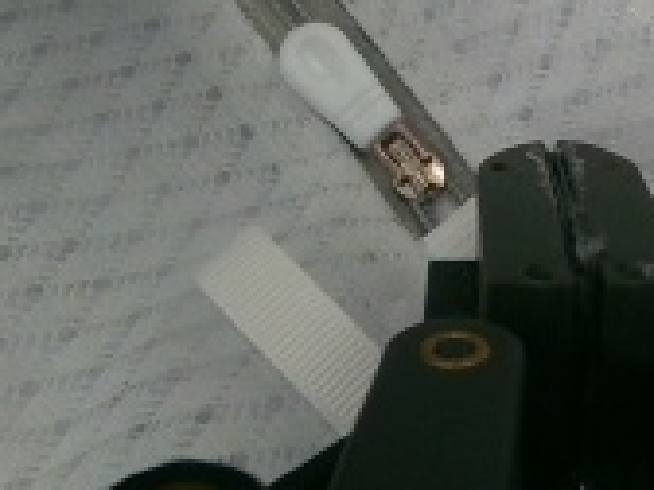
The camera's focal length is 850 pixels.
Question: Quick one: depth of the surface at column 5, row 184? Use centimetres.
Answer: 14 centimetres.

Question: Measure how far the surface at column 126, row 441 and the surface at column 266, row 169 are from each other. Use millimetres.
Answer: 44 millimetres.

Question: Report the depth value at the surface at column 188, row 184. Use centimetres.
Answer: 13 centimetres.

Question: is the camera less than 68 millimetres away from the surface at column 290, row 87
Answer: Nope.

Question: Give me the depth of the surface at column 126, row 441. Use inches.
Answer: 4 inches.

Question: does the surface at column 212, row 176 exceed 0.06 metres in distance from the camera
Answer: Yep.

